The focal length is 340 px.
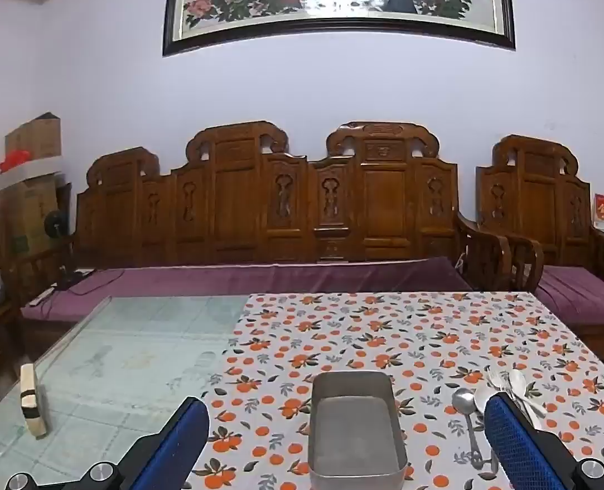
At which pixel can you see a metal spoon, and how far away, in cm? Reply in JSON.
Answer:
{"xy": [465, 405], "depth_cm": 45.3}

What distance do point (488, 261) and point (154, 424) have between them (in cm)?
109.7

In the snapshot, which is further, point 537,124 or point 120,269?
point 120,269

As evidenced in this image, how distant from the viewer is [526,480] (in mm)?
64

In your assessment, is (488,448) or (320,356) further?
(320,356)

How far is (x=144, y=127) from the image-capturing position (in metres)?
1.673

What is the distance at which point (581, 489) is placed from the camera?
1.75 inches

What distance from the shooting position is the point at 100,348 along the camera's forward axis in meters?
0.720

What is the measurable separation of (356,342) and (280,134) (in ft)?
3.832

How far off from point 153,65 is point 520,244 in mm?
1948

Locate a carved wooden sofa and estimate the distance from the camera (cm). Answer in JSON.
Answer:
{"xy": [292, 212], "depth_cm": 158.4}

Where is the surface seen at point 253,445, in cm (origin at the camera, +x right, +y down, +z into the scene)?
(-7.9, 28.5, 43.3)

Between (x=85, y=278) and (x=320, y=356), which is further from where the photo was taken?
(x=85, y=278)

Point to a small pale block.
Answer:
(34, 400)

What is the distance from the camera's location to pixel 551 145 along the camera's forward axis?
4.470 ft

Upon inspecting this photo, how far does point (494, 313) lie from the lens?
0.759 meters

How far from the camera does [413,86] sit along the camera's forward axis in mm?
1453

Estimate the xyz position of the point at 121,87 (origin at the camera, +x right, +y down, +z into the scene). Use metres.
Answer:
(-1.051, -0.938, 1.632)

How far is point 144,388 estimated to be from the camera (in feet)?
1.891

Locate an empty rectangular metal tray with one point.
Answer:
[357, 472]

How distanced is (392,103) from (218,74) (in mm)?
866
